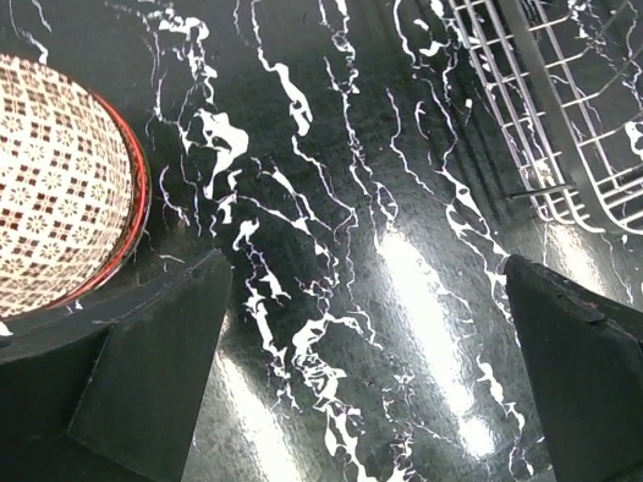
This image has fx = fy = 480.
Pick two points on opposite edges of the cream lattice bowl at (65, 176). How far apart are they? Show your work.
Real size ~ 10.0 cm
Edge pixels: (66, 77), (66, 301)
Size in pixels = 301 - 77 = 224 px
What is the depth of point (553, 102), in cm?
23.9
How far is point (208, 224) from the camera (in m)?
0.303
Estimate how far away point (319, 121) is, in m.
0.326
